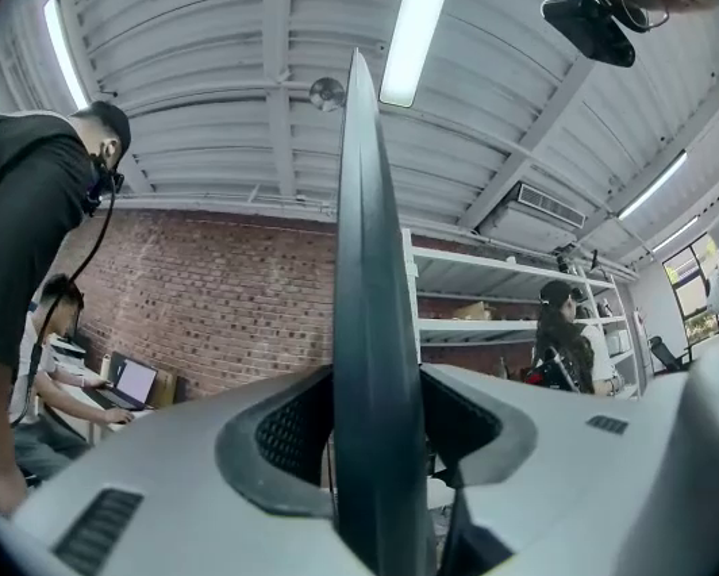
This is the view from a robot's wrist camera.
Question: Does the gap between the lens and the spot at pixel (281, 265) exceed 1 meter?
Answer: Yes.

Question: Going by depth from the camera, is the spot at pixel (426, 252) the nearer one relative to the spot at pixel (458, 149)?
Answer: Yes.

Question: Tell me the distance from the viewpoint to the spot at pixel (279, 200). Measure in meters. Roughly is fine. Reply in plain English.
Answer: In camera coordinates, the spot at pixel (279, 200) has a depth of 1.8 meters.

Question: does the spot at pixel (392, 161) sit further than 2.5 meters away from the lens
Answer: No.

